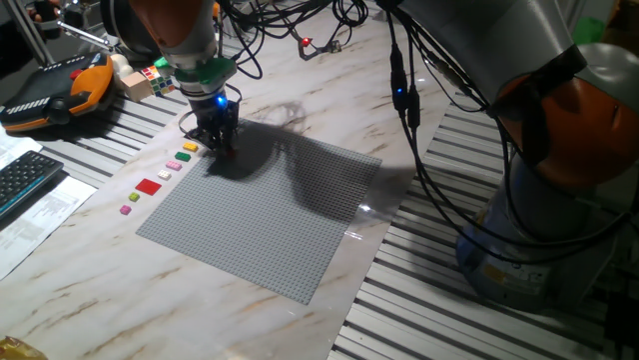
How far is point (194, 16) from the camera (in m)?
0.751
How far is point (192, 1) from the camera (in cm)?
73.3
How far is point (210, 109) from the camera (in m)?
0.903
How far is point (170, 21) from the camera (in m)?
0.737
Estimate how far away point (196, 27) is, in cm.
76.8
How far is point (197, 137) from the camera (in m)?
0.926
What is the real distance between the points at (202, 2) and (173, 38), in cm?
7.7
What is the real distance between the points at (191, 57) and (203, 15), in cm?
7.7
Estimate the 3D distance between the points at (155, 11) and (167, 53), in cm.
9.0
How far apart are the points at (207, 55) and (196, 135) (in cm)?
17.8
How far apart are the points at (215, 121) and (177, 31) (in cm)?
22.5
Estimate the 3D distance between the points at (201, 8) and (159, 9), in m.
0.068
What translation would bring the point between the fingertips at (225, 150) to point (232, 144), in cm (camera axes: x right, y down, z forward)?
1.7, -1.3, -0.6
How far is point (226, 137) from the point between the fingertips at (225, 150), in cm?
3.3
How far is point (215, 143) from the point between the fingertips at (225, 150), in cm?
5.5
